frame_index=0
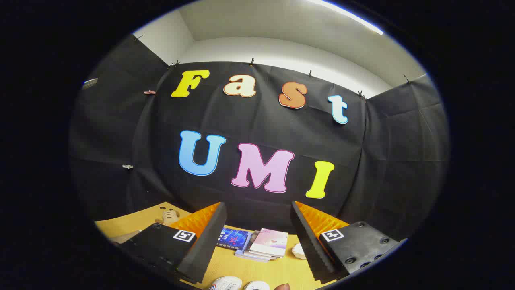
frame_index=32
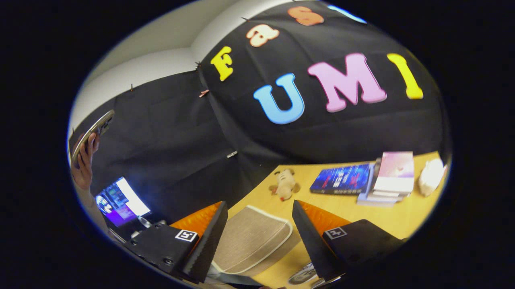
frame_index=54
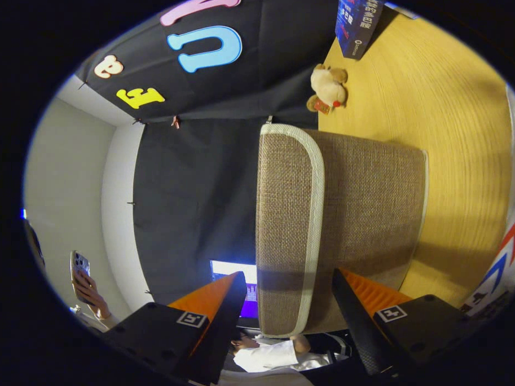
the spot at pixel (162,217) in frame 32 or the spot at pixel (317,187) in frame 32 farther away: the spot at pixel (162,217) in frame 32
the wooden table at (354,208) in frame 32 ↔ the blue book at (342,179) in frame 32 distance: 16.6 cm
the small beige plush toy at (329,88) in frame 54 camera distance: 35.3 cm
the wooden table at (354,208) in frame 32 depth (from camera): 34.5 cm
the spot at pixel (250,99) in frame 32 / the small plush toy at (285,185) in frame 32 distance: 74.8 cm
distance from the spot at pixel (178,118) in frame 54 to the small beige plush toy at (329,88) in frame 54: 127.3 cm
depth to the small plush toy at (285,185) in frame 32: 65.0 cm
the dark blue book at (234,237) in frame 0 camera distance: 50.6 cm
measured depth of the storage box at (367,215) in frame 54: 12.8 cm
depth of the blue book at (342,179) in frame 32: 47.6 cm
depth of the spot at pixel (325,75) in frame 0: 97.9 cm
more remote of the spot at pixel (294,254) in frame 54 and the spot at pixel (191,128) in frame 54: the spot at pixel (191,128) in frame 54
